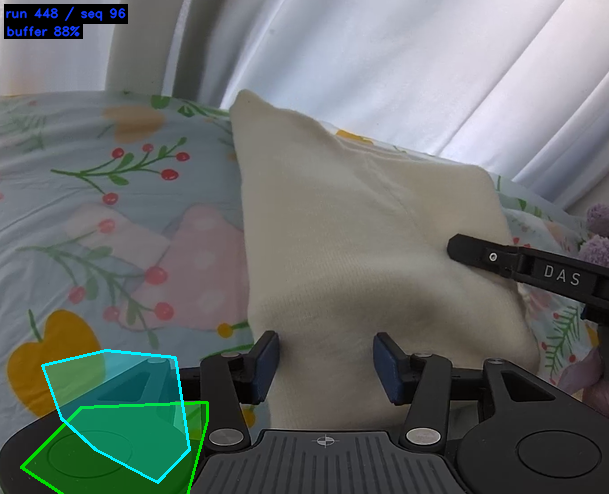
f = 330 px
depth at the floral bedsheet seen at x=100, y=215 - 20.5 centimeters
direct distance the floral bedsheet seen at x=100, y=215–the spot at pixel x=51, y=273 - 5.7 centimeters
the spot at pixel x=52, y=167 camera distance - 21.0 centimeters
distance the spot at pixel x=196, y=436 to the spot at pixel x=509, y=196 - 55.7 centimeters
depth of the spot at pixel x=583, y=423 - 4.7 centimeters
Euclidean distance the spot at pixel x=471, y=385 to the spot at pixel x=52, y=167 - 30.3 centimeters
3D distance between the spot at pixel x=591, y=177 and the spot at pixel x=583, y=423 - 78.2 centimeters
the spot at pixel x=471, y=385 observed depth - 8.4 centimeters
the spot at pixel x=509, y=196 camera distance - 48.5 centimeters
